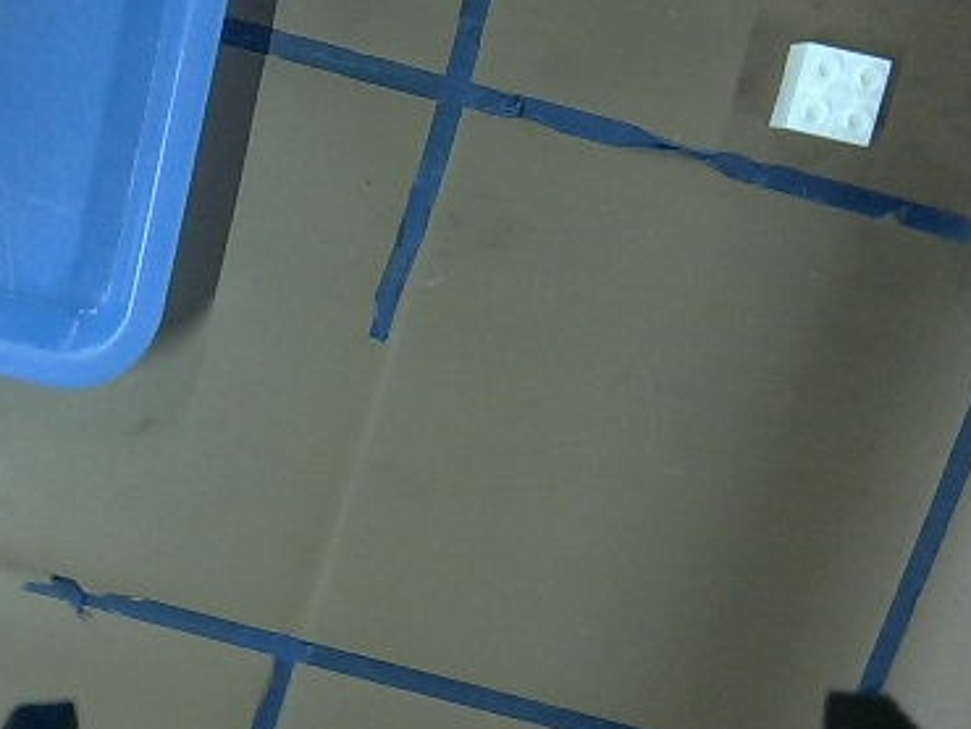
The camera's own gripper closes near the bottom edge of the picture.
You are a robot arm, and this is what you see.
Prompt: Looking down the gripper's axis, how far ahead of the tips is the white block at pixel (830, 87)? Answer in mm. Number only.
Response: 294

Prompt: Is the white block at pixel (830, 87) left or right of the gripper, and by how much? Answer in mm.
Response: right 159

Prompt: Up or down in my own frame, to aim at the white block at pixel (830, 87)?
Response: up

